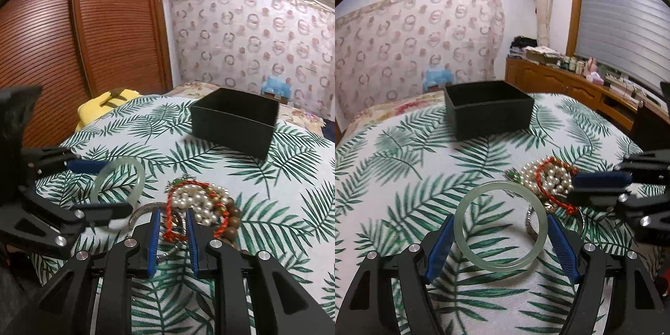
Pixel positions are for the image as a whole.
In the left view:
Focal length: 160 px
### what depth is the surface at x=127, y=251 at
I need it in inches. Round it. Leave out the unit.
3

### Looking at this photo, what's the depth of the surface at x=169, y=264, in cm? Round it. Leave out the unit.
12

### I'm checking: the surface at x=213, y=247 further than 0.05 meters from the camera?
Yes.

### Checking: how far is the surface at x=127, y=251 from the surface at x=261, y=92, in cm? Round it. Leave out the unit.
218

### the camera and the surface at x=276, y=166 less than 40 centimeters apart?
Yes.

